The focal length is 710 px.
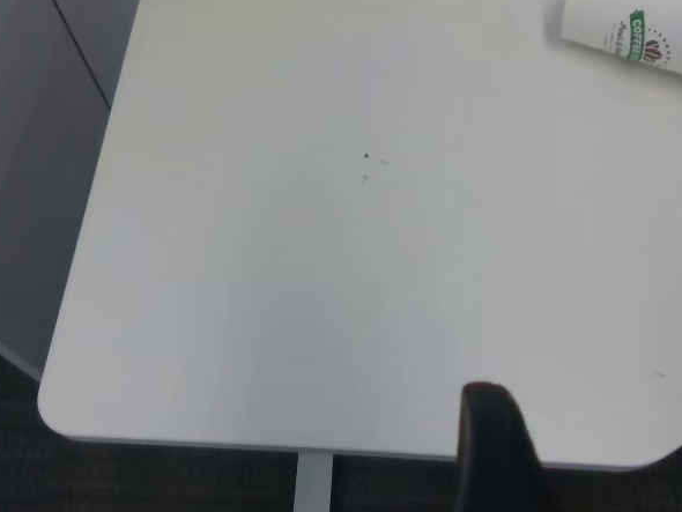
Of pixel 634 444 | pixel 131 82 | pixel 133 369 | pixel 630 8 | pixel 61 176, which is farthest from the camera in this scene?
pixel 61 176

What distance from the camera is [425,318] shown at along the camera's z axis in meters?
0.50

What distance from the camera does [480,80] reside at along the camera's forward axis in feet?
1.96

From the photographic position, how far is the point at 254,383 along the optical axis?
48.6 cm

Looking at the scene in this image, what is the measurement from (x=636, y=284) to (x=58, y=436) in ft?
3.77

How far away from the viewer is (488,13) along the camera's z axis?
0.63 m

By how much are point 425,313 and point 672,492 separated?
0.94 meters

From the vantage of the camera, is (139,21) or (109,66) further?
(109,66)

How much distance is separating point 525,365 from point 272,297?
0.605ft

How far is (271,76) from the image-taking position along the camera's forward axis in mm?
612

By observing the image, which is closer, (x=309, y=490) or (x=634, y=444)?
(x=634, y=444)

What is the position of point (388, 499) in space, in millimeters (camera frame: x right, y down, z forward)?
(83, 422, 1220)

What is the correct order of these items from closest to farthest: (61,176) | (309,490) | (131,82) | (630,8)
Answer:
1. (630,8)
2. (131,82)
3. (61,176)
4. (309,490)

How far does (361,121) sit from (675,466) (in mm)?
976

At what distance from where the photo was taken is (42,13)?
0.93 m

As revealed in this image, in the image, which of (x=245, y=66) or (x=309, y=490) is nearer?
(x=245, y=66)

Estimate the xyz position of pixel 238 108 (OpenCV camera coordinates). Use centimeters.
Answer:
(-8.6, -12.4, 59.9)

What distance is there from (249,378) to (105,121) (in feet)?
2.51

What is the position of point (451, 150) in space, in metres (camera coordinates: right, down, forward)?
(0.088, -0.084, 0.566)

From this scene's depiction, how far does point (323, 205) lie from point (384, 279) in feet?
0.26

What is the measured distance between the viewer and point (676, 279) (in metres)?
0.50

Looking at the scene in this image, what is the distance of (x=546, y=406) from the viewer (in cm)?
46.8

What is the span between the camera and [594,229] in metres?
0.53
